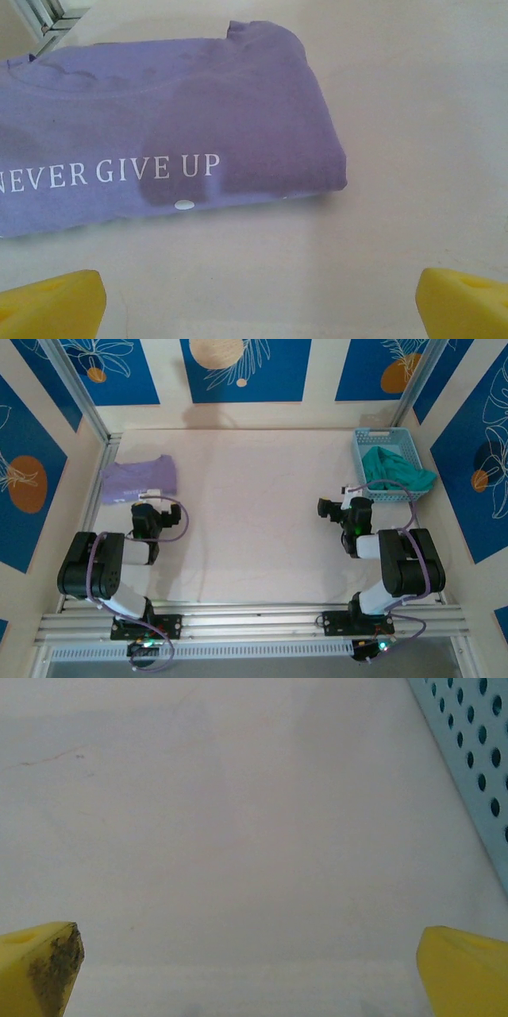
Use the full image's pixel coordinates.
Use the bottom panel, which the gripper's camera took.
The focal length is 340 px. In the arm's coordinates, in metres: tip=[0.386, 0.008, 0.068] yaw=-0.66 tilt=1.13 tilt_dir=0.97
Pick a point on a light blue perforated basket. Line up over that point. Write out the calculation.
Light blue perforated basket: pixel (479, 725)
Spot straight below the gripper: (263, 985)
Gap right in the image ≈ 0.102 m
Gap up in the image ≈ 0.095 m
Image right, in the arm's axes = (cos(yaw), sin(yaw)) = (cos(-0.66), sin(-0.66)) = (0.790, -0.613)
Image up, in the arm's axes = (-sin(yaw), cos(yaw)) = (0.613, 0.790)
Move = gap right · image right + gap up · image up = 0.102 · (0.790, -0.613) + 0.095 · (0.613, 0.790) = (0.139, 0.013) m
New position = tip + move = (0.386, 0.008) + (0.139, 0.013) = (0.525, 0.021) m
Length of the move = √(0.139² + 0.013²) = 0.140 m
Already lined up (within 0.02 m)? 0.140 ≥ 0.02, so no
